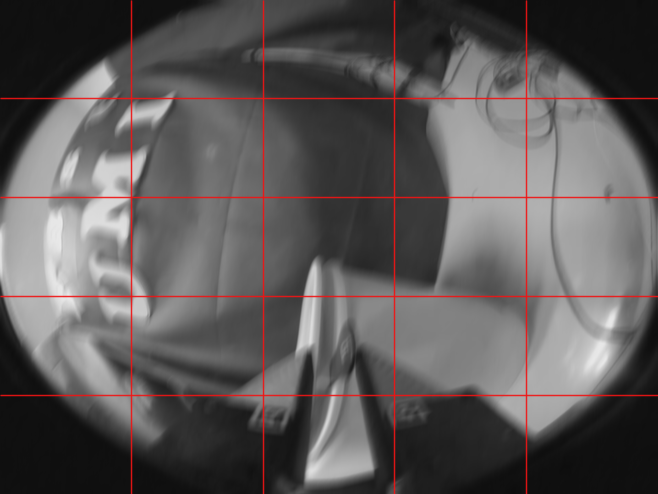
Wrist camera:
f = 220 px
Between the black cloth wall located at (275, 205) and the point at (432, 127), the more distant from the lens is the point at (432, 127).
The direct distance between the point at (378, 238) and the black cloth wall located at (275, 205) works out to 30.3 cm.
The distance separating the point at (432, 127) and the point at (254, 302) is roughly 101.8 cm.
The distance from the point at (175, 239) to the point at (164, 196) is 17.0 cm.
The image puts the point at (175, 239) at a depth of 57.6 cm.
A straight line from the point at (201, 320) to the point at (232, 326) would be 11.2 cm long.
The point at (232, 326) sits 61.4 cm from the camera.
